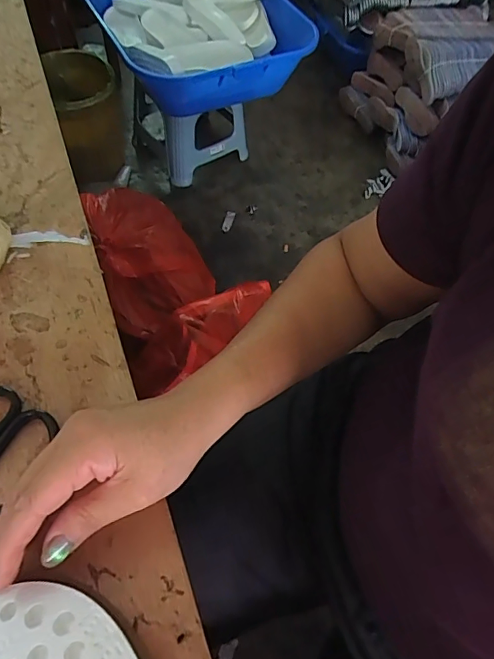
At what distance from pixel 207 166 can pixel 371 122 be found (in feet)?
2.133

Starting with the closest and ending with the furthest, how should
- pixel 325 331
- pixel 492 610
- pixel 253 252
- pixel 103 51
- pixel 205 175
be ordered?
pixel 492 610 → pixel 325 331 → pixel 253 252 → pixel 205 175 → pixel 103 51

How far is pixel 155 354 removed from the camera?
89.9cm

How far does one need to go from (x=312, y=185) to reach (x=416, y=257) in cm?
131.2

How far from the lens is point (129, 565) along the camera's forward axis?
0.293m

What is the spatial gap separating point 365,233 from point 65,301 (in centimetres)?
26.2

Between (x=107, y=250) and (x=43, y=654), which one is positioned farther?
(x=107, y=250)

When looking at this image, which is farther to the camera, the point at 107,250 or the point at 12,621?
the point at 107,250

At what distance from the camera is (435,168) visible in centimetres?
24.8

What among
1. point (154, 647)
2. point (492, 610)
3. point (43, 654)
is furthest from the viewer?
point (154, 647)

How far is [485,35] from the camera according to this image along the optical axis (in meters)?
1.479

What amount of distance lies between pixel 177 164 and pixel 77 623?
138.3 cm

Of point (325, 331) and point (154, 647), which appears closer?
point (154, 647)

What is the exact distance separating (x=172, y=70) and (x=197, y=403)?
3.357ft

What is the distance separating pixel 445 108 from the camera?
1395mm

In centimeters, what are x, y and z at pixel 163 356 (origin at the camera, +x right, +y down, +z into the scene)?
(-16.1, 5.1, 89.5)

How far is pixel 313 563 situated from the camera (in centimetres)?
44.3

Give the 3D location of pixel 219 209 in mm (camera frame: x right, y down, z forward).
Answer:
(-87, -382, 1453)

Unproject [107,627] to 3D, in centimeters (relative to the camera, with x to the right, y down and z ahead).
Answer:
(-7.3, 15.6, 25.1)

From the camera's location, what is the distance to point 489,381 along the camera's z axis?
206 millimetres

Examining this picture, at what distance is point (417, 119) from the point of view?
152.0 centimetres

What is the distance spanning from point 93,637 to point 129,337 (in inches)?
29.95

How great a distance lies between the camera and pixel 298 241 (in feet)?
4.534
